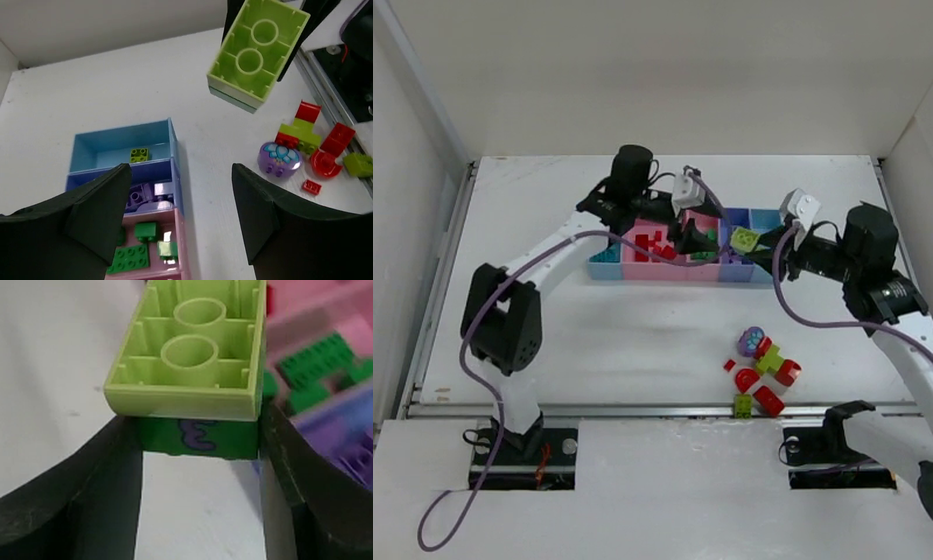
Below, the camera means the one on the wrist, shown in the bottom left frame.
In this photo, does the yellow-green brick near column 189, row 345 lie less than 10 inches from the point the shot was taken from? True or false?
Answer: True.
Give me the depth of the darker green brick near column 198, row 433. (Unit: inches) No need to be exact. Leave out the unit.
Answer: 5
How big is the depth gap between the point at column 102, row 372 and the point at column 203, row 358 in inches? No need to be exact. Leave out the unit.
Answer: 12
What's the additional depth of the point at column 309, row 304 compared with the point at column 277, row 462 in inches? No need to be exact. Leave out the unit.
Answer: 11
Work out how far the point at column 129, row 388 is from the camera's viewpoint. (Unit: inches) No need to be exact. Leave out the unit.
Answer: 5
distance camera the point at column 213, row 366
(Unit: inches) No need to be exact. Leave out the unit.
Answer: 5
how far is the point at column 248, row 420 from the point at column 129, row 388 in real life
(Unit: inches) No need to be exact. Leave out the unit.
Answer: 1
